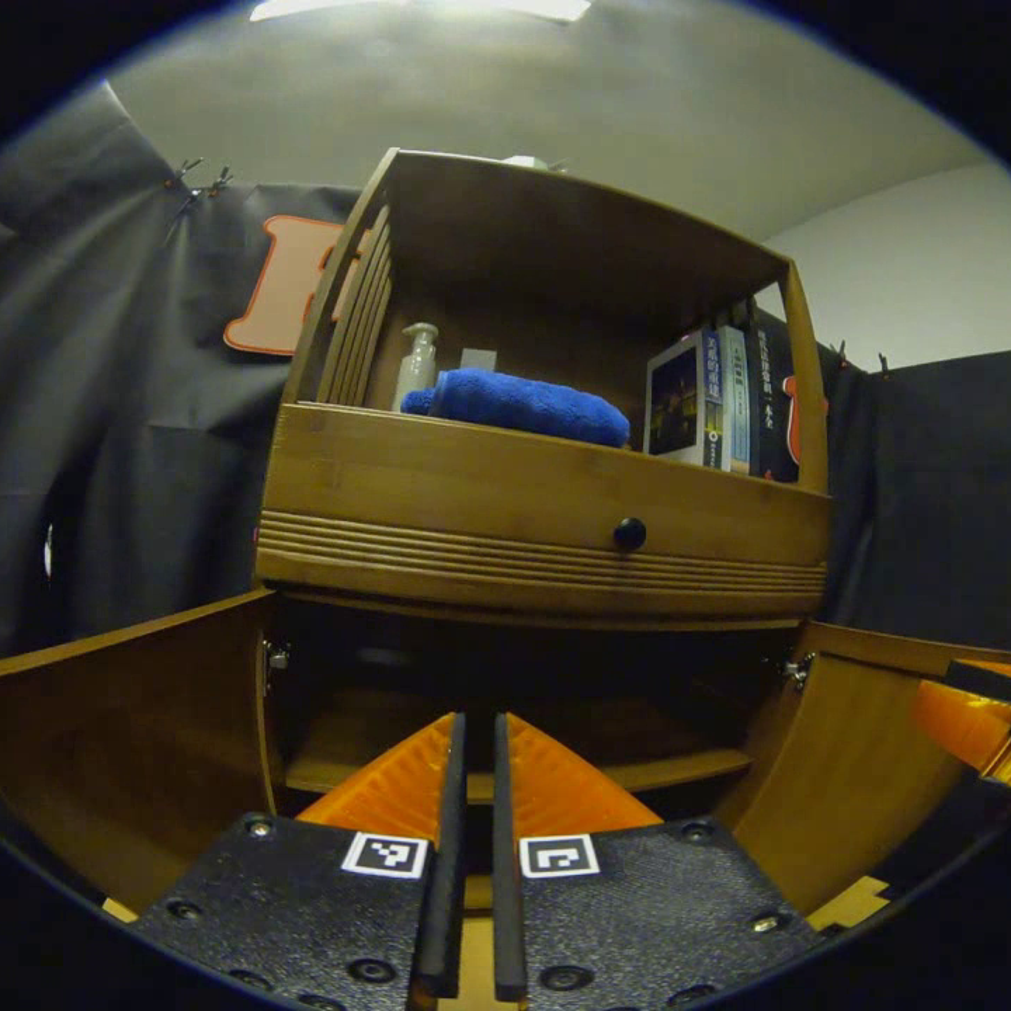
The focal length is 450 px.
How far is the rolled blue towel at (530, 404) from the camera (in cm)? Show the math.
Real span ~ 16.8 cm
Edges: (429, 388), (628, 421)
Span in pixels = sqrt((628 - 429)**2 + (421 - 388)**2) = 202 px
Distance = focal length * real span / span in pixels = 450 * 16.8 / 202 = 37.4 cm
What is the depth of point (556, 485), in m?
0.323
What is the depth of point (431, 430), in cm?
31.2
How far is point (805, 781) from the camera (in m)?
0.282
